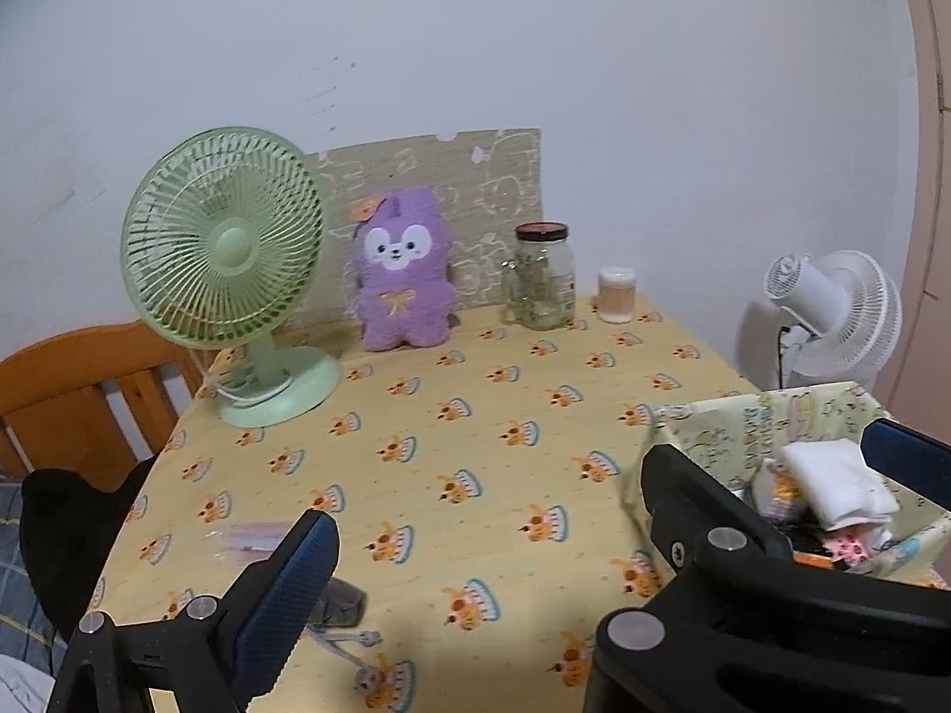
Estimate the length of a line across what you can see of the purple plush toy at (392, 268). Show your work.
Actual size ≈ 11.7 cm
Endpoints: (360, 271), (446, 264)
Size in the image = √((446 - 360)² + (271 - 264)²) = 86 px
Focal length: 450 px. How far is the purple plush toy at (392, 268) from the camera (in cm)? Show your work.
Depth = focal length · actual size / size in the image = 450 · 11.7 / 86 = 61.2 cm
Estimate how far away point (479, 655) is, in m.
0.239
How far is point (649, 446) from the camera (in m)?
0.278
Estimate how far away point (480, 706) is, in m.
0.209
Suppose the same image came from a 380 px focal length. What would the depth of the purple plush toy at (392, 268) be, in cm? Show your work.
Depth = focal length · actual size / size in the image = 380 · 11.7 / 86 = 51.7 cm
